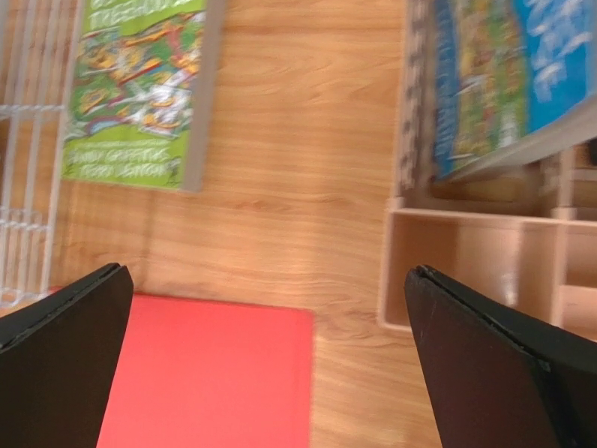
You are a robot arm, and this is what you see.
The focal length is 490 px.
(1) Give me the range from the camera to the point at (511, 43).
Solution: 207 mm
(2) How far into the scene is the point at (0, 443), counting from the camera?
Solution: 76 mm
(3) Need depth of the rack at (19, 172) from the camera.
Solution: 463 mm
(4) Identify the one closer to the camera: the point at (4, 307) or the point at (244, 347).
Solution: the point at (244, 347)
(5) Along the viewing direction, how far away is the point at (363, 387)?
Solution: 350 mm
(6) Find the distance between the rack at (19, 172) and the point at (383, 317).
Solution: 395 mm
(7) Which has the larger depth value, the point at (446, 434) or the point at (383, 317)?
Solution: the point at (383, 317)
